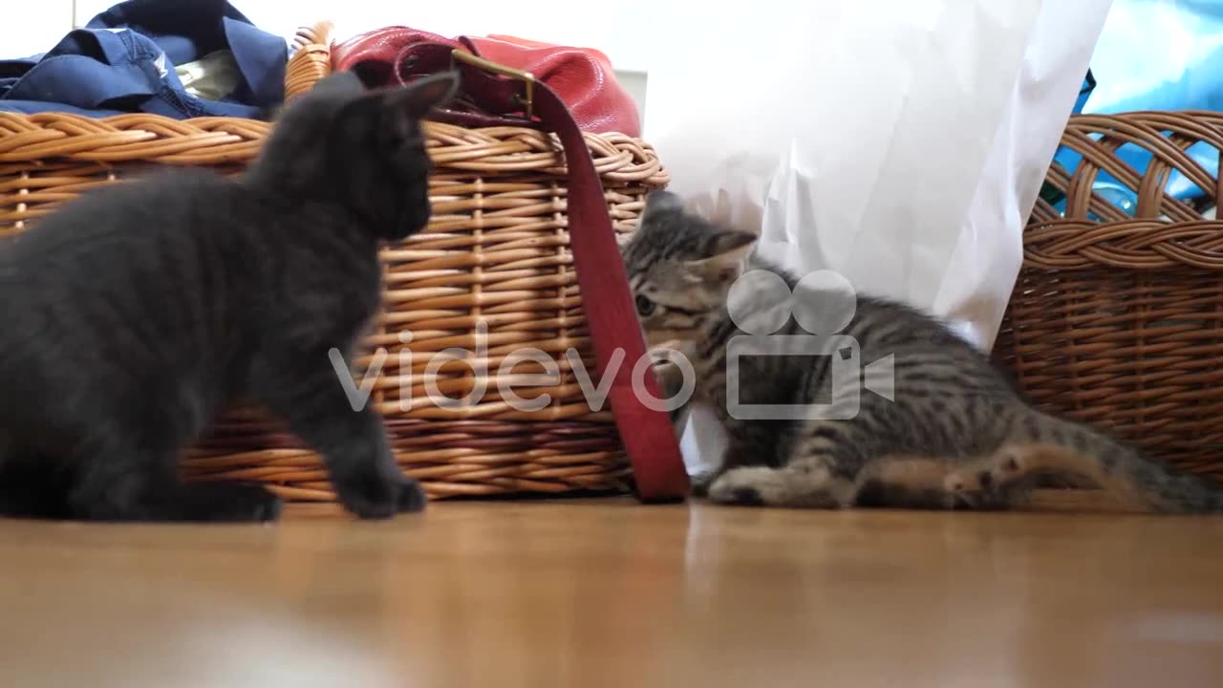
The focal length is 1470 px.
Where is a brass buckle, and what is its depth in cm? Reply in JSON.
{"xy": [503, 73], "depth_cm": 75.4}
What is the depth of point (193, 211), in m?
0.656
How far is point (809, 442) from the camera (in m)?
0.836
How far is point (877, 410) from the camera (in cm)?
83.2
